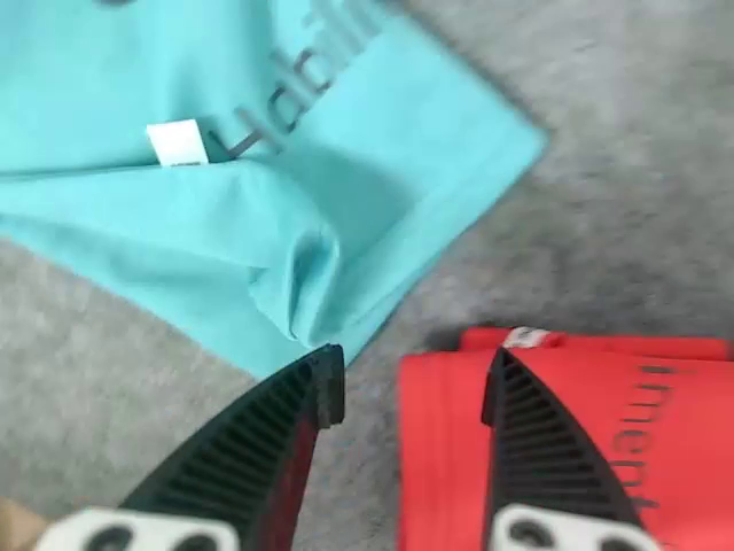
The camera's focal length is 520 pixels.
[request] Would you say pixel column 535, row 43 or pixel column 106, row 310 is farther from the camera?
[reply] pixel column 106, row 310
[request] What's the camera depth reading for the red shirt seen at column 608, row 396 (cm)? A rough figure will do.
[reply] 17cm
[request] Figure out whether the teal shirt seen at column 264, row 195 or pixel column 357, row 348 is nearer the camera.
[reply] the teal shirt seen at column 264, row 195
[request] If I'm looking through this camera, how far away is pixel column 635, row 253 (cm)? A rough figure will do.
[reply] 20cm
